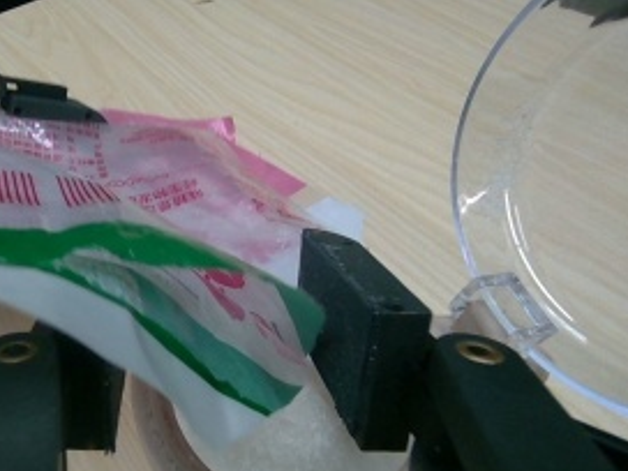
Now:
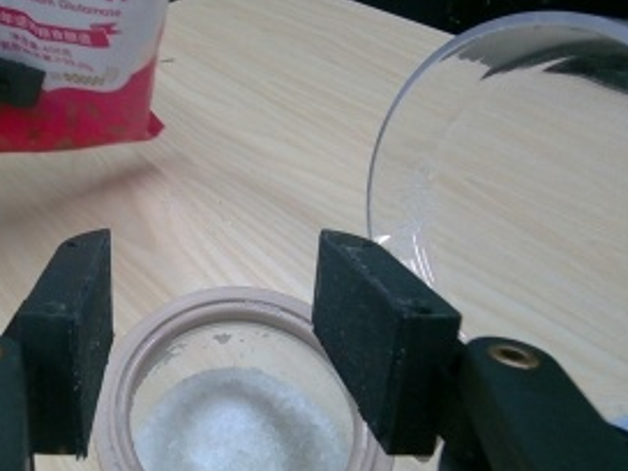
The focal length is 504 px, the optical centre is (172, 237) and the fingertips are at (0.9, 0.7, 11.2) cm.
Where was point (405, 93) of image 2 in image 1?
[508, 36]
